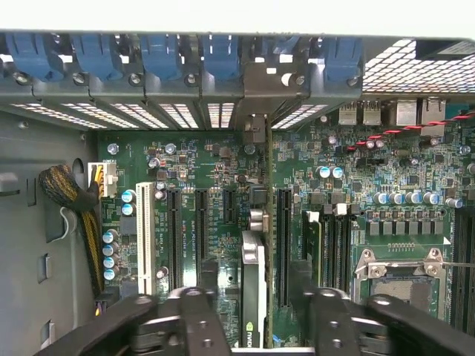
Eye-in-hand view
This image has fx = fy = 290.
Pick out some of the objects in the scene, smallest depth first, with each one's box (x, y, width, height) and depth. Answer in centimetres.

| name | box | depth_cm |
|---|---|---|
| blue plastic clip | [6, 33, 59, 49] | 9.1 |
| blue plastic clip | [71, 34, 53, 48] | 9.2 |
| blue plastic clip | [140, 35, 42, 45] | 9.3 |
| blue plastic clip | [202, 35, 38, 45] | 9.6 |
| blue plastic clip | [321, 38, 42, 44] | 9.6 |
| black yellow cable bundle | [39, 165, 65, 131] | 14.6 |
| white power connector | [88, 162, 30, 36] | 20.0 |
| white expansion slot | [136, 182, 20, 112] | 20.3 |
| silver capacitor | [102, 229, 17, 15] | 21.1 |
| silver capacitor | [102, 242, 17, 15] | 21.1 |
| black expansion slot | [167, 189, 16, 101] | 21.1 |
| black expansion slot | [194, 189, 15, 97] | 21.4 |
| black expansion slot | [223, 189, 14, 36] | 21.6 |
| black expansion slot | [276, 189, 16, 117] | 21.7 |
| silver capacitor | [389, 193, 13, 12] | 22.2 |
| silver capacitor | [373, 192, 15, 13] | 22.2 |
| silver capacitor | [423, 192, 16, 13] | 22.3 |
| green computer motherboard | [99, 121, 376, 226] | 22.6 |
| silver capacitor | [445, 198, 18, 10] | 22.8 |
| black expansion slot | [451, 207, 24, 129] | 23.3 |

